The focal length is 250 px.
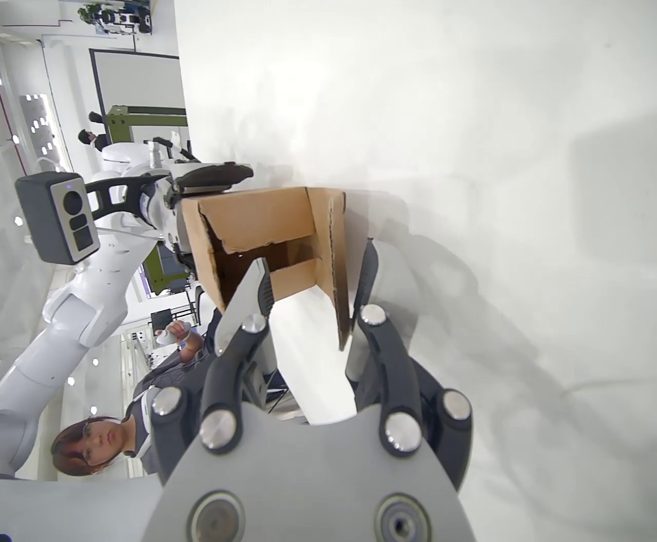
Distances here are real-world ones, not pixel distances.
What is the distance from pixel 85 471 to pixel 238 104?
3.965 feet

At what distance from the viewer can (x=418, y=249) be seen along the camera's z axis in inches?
4.37

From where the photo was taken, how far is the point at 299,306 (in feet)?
0.817

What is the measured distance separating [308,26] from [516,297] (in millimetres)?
175

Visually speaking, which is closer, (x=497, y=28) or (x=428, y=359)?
(x=497, y=28)

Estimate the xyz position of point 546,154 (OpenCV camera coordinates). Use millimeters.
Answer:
(66, -29, 64)

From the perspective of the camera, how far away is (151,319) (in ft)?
18.569

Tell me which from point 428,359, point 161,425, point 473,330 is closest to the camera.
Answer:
point 161,425

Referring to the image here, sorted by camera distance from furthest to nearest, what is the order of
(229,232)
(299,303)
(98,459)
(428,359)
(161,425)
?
(98,459), (299,303), (229,232), (428,359), (161,425)

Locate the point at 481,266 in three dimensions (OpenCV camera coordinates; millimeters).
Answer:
(61, 4, 88)

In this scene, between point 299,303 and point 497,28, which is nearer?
point 497,28

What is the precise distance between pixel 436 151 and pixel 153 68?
1753 mm

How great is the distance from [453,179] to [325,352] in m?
0.185

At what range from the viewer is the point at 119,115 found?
70.3 cm

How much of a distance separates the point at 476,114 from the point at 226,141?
1.046ft

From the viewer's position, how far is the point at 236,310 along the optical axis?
9.6cm

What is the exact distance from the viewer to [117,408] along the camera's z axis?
481.0 cm

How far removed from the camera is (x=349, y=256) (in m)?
0.160

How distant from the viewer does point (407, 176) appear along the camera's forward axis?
107mm

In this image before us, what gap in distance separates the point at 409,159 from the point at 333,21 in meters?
0.086

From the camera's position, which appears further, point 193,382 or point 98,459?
point 98,459

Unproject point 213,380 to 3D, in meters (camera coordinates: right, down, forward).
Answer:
(-0.030, 0.035, 0.068)

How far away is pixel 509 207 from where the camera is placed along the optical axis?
0.249 ft
